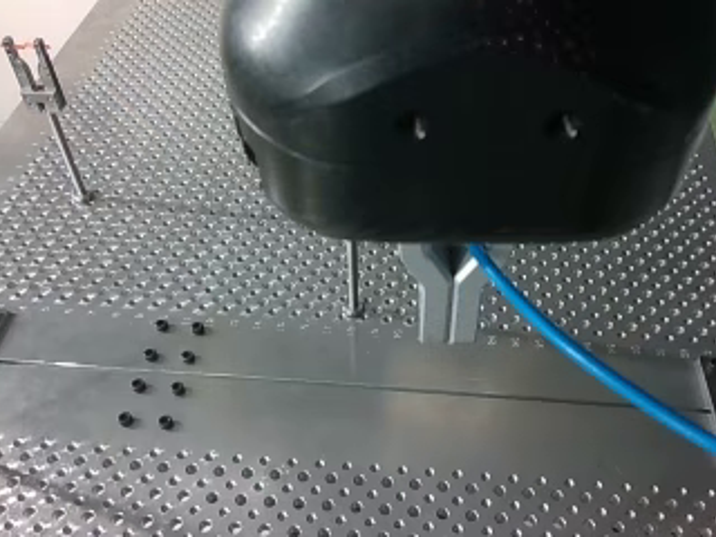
What distance separates pixel (159, 511) from the camera, in cm?
47.2 centimetres.

What distance separates pixel (305, 410) from the camera, in cm?
52.4 centimetres.

What distance separates pixel (206, 30) from the camera, in cm?
92.2 centimetres.

